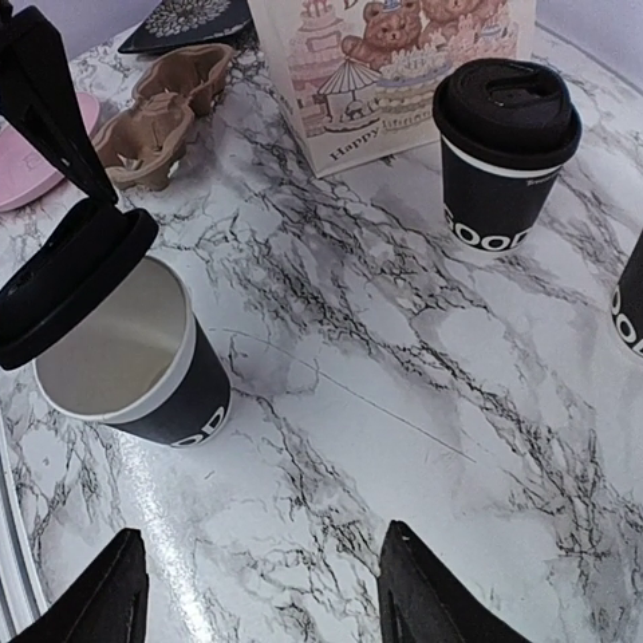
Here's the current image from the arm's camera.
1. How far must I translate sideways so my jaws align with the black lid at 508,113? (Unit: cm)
Right: 13.1 cm.
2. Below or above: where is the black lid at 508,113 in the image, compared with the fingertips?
Above.
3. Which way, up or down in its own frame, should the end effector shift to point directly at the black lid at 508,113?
Up.
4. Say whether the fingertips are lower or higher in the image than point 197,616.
Higher.
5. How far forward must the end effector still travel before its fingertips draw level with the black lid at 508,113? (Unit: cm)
Approximately 16.6 cm.
